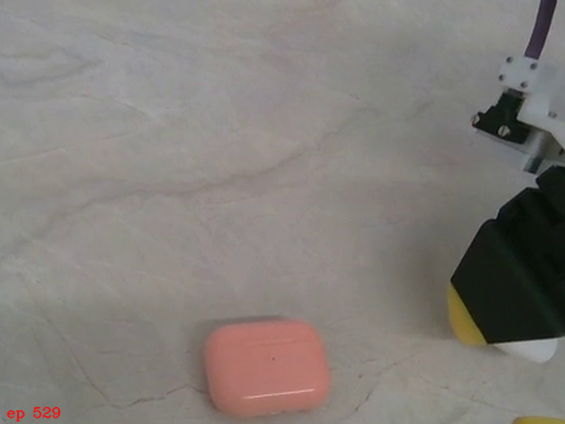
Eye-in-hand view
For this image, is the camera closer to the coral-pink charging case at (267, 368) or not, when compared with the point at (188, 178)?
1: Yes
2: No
1
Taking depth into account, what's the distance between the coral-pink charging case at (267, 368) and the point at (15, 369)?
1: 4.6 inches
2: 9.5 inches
1
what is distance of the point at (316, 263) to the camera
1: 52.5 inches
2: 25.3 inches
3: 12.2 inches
3
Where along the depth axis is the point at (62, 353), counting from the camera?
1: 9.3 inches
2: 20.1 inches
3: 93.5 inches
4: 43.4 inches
1
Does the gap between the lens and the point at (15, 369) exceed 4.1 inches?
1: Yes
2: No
1
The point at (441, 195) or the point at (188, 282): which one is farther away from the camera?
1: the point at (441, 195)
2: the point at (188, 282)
1
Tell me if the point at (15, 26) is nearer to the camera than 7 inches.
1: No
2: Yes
1
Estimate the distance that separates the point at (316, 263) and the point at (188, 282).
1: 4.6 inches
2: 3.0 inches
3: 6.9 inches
2
